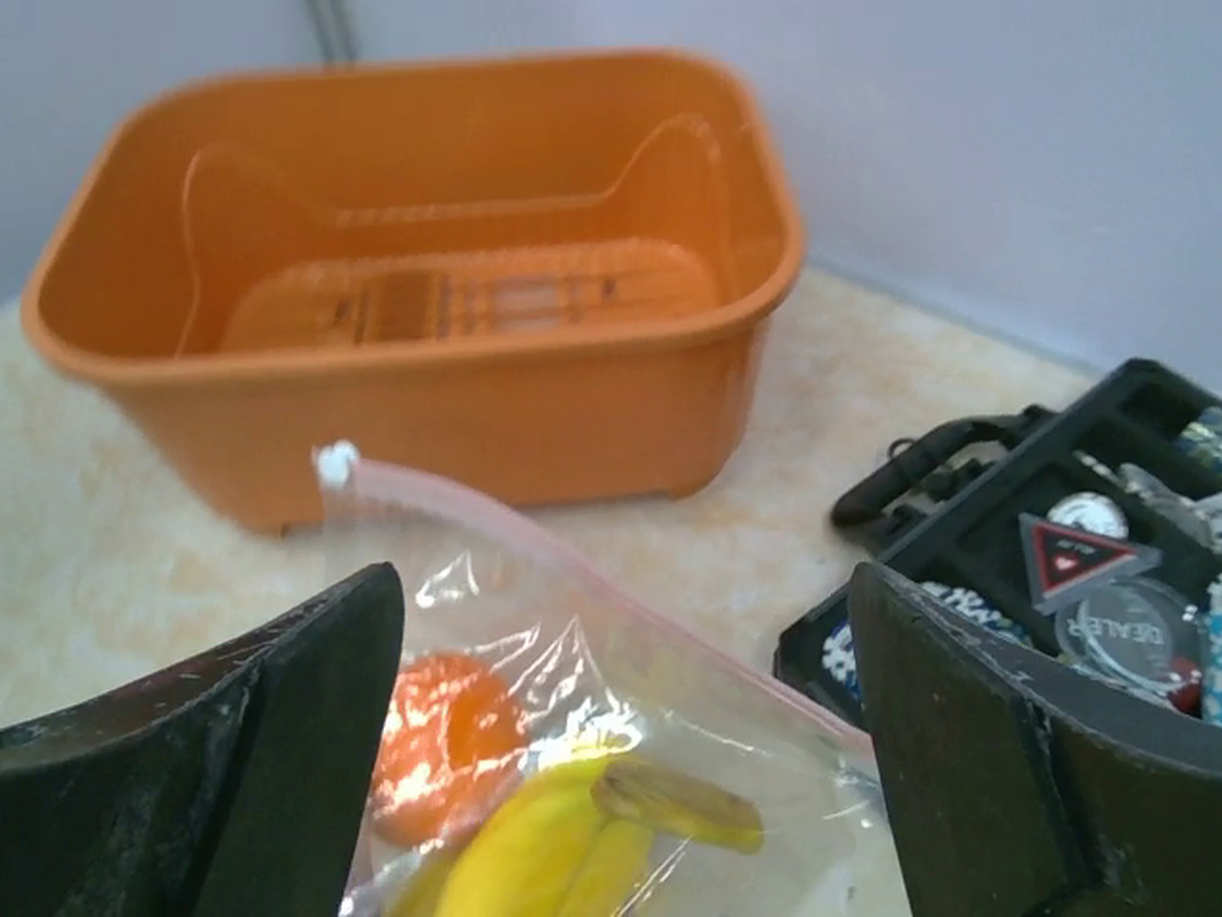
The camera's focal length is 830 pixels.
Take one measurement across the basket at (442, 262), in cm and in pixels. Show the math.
Real size ≈ 36.6 cm
Edges: (23, 322), (801, 257)
Size in the image = √((801 − 23)² + (322 − 257)²) = 781 px
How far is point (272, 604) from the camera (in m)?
0.476
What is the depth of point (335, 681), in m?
0.113
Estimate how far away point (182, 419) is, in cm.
39.2
